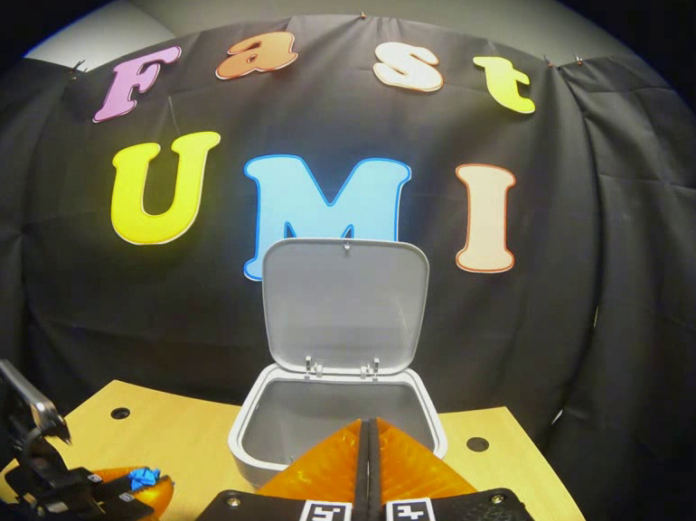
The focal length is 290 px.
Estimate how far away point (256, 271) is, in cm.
56.0
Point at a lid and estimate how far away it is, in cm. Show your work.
Pixel: (344, 285)
Opposite edges: (264, 305), (423, 308)
Apparent size = sqrt((423 - 264)**2 + (308 - 305)**2) = 159 px
Real size ~ 19.6 cm
Depth = focal length * real size / apparent size = 290 * 19.6 / 159 = 35.7 cm
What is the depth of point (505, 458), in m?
0.483
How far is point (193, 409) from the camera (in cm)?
53.3
